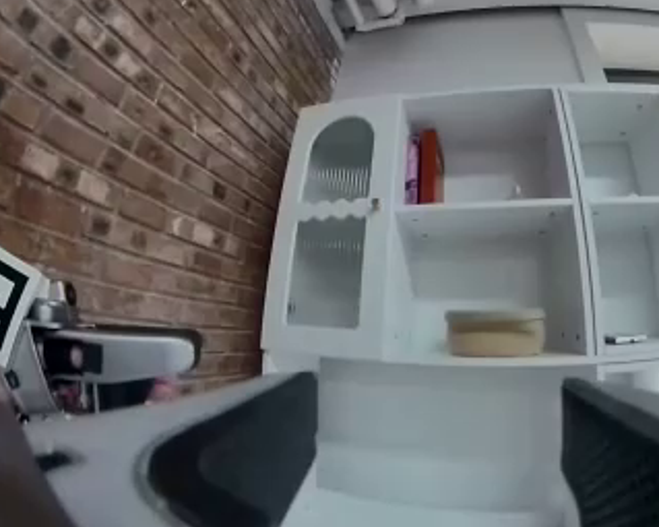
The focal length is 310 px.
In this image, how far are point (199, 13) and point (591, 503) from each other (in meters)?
0.965

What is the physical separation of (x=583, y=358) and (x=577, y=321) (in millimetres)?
91

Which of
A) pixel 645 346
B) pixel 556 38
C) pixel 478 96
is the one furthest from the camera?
pixel 556 38

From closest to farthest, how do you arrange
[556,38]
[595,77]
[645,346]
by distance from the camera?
[645,346] → [595,77] → [556,38]

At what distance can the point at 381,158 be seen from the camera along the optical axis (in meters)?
0.691

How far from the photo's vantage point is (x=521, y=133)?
2.342ft

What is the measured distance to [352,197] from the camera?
71.9 cm

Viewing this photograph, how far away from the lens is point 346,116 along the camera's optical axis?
0.770m

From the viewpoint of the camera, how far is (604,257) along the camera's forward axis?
23.92 inches

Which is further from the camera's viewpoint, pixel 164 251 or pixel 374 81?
pixel 374 81

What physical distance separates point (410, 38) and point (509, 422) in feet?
5.098

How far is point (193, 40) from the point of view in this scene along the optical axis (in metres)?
0.652

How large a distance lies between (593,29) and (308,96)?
1285 mm

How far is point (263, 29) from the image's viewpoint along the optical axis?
2.758 feet

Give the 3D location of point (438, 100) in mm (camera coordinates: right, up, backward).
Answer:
(254, 414, -686)

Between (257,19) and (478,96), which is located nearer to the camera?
(478,96)

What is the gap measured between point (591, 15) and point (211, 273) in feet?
5.768

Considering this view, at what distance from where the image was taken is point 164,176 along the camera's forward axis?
25.91 inches

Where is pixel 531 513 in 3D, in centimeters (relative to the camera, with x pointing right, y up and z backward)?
(44.8, -67.0, -57.7)

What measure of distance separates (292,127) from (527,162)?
30.56 inches

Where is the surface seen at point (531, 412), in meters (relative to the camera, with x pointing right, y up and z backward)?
(0.523, -0.437, -0.703)

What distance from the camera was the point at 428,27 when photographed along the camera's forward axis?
1144mm
